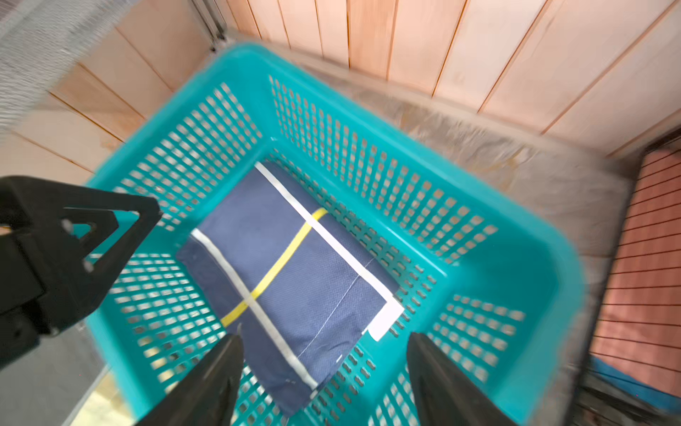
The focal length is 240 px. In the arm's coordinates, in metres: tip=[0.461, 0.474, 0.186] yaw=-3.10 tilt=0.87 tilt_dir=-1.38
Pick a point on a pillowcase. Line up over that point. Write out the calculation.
Pillowcase: pixel (291, 265)
Spot straight below the gripper: (359, 329)
Offset right in the image ≈ -0.072 m
Offset up in the image ≈ 0.058 m
Image right, in the arm's axes = (cos(yaw), sin(yaw)) = (cos(-3.10), sin(-3.10)) = (-0.999, -0.042)
Image up, in the arm's axes = (-sin(yaw), cos(yaw)) = (0.042, -0.999)
Move = offset right × image right + offset up × image up = -0.072 × (-0.999, -0.042) + 0.058 × (0.042, -0.999) = (0.074, -0.055) m
Target = tip + move = (0.461, 0.474) + (0.074, -0.055) = (0.535, 0.419) m
Distance to move = √(0.074² + (-0.055)²) = 0.092 m
Lined up before the move (within 0.02 m)? 0.092 ≥ 0.02, so no
